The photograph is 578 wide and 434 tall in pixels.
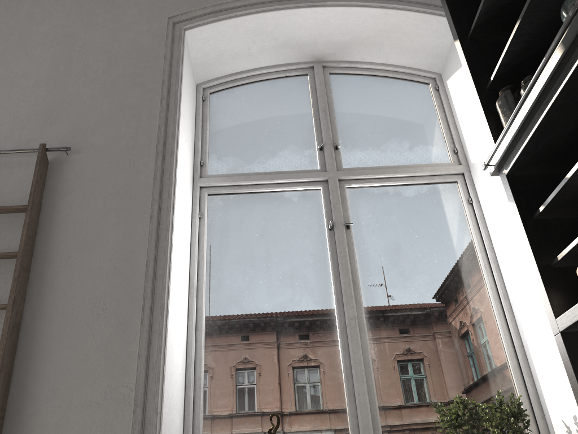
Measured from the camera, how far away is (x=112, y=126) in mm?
2808

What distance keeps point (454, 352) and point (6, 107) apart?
113 inches

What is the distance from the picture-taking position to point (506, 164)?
85.1 inches

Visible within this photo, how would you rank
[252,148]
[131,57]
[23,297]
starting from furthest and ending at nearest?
[252,148]
[131,57]
[23,297]

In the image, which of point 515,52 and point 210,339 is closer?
point 515,52

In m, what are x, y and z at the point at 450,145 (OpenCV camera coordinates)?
(1.09, -0.51, 3.37)

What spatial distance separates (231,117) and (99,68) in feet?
2.98

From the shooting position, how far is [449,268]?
9.63ft

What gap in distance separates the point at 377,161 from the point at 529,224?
4.57 ft

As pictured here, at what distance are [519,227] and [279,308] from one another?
4.36 feet

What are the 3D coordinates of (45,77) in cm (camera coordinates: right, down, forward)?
(-146, -86, 300)

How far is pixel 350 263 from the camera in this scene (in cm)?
293

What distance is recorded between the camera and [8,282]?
2.33 meters

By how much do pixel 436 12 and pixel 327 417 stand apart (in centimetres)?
261

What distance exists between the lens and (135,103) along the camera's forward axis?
114 inches

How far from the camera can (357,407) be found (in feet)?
8.21

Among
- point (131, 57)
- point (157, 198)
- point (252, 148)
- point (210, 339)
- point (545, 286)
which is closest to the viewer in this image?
point (545, 286)

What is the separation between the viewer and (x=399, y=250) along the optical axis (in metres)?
2.99

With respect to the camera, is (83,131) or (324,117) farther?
(324,117)

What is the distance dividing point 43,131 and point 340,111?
6.28ft

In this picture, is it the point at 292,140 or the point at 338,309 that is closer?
the point at 338,309

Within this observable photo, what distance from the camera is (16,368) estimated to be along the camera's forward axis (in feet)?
6.99

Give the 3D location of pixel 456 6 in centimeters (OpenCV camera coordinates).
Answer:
(92, -118, 275)
